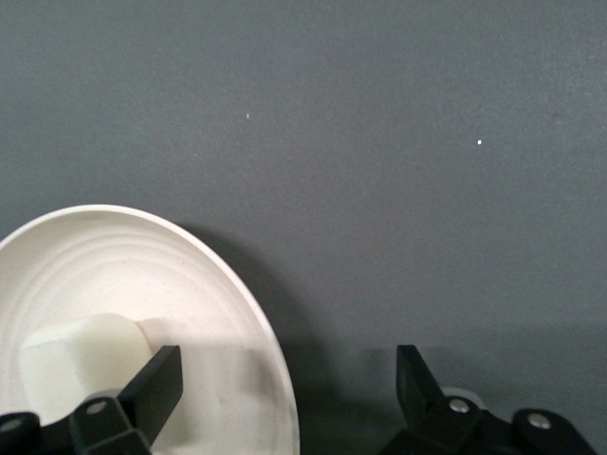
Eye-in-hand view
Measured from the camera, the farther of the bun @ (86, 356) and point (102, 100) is point (102, 100).
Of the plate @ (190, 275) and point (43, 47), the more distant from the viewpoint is point (43, 47).
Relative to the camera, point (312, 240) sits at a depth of 0.174 meters.
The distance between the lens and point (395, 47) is 0.167 meters.
